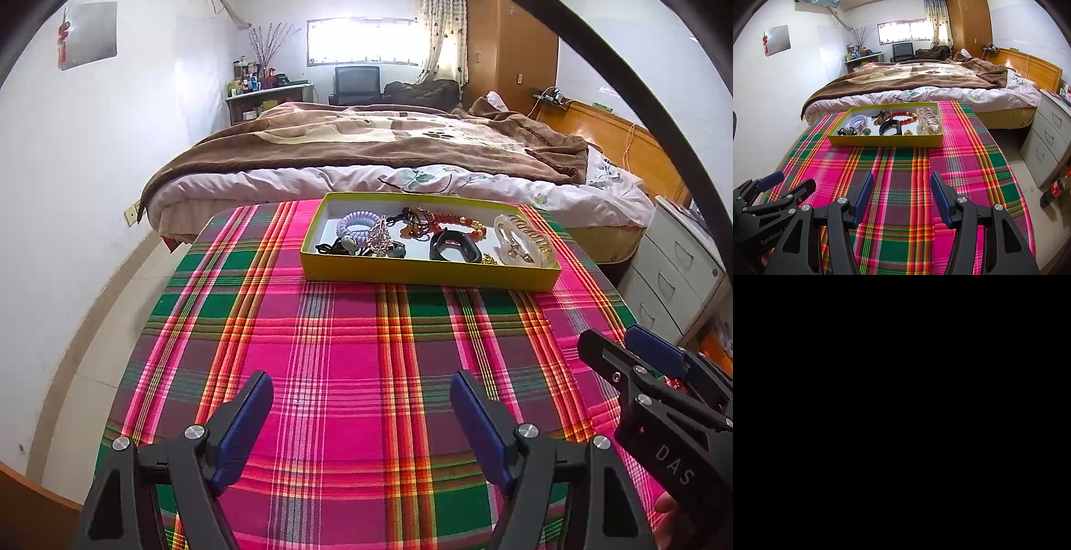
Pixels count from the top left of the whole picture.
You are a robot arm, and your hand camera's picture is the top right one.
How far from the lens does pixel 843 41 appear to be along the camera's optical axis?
6.205 feet

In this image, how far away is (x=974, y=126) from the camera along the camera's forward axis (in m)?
0.30

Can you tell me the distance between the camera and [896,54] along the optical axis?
2.26 m

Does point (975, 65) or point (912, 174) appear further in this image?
point (975, 65)

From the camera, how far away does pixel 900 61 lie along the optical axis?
228.1 centimetres

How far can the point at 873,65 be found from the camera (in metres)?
1.64

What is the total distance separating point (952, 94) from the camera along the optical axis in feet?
2.04

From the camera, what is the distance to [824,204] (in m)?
0.19

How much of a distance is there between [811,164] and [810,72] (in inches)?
70.01

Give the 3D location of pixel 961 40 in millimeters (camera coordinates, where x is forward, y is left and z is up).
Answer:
(1476, -994, 1673)

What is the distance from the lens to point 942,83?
775 millimetres

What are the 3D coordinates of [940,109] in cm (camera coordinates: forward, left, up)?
(38.3, -12.2, 10.0)

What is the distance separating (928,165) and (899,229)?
0.12 m

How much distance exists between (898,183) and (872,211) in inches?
2.49

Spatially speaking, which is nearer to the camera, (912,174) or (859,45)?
(912,174)

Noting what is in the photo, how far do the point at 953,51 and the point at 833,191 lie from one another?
288.9cm

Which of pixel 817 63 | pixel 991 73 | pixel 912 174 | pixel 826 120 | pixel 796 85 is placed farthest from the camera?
pixel 817 63
